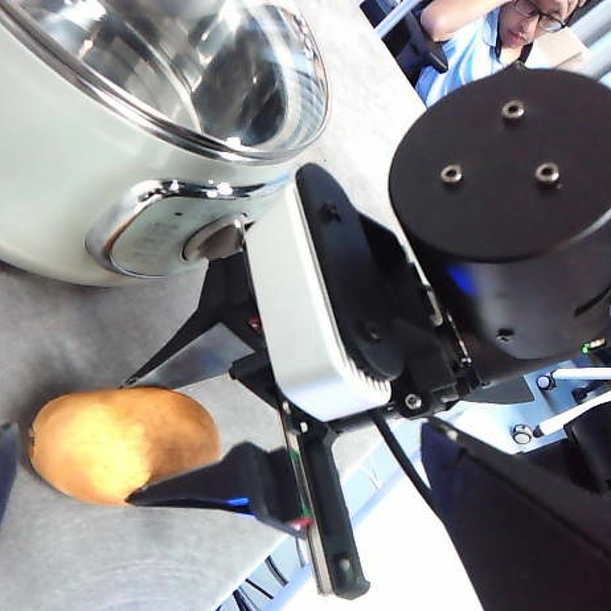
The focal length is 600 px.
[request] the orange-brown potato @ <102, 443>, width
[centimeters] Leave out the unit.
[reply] 4.5
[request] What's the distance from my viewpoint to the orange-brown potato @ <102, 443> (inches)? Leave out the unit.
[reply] 10.0
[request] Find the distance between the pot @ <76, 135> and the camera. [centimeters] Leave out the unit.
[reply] 24.3
